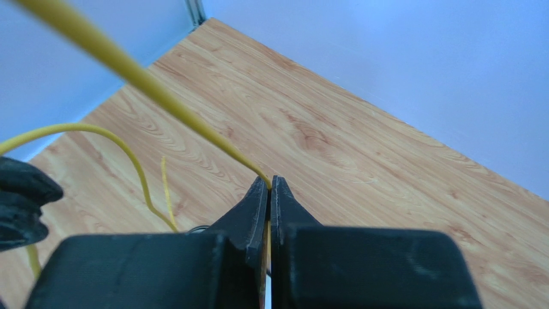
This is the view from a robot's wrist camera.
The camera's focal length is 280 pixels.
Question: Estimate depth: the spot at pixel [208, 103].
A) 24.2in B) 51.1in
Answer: A

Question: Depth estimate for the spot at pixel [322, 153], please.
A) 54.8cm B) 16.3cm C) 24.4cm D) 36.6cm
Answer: A

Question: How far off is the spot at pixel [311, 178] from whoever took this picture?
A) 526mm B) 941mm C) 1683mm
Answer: A

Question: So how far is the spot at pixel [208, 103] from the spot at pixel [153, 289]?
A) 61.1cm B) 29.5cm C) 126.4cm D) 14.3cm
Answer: A

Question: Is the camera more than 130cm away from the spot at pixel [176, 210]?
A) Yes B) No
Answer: B

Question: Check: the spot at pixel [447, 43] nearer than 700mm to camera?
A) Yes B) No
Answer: A

